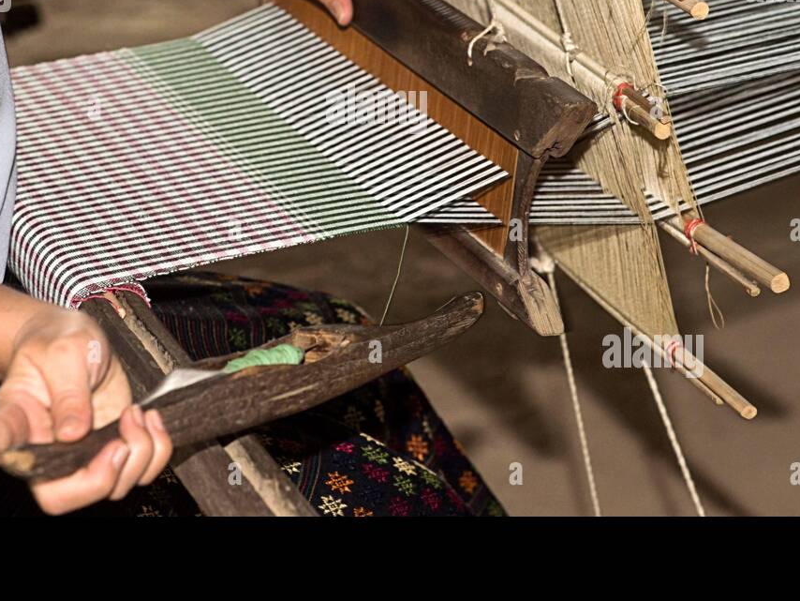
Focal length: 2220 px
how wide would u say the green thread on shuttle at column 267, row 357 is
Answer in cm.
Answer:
My estimate is 1.3 centimeters.
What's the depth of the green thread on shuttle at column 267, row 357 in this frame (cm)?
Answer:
I'd say 185.3 centimeters.
